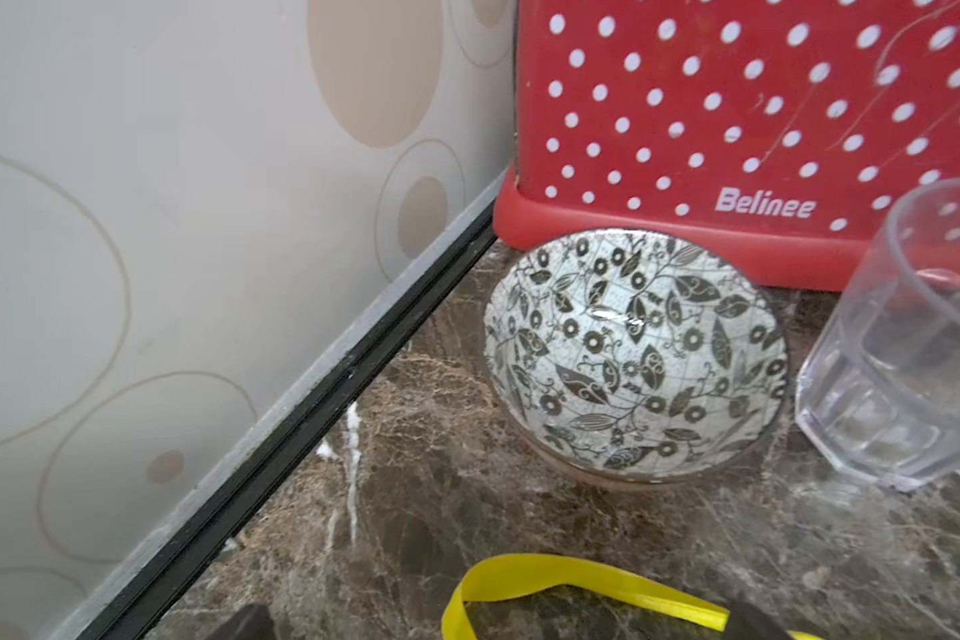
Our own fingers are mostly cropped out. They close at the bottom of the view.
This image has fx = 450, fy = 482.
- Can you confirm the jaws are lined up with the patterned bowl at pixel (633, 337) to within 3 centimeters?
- No.
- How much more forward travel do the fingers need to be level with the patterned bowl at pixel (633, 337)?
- 5.7 inches.
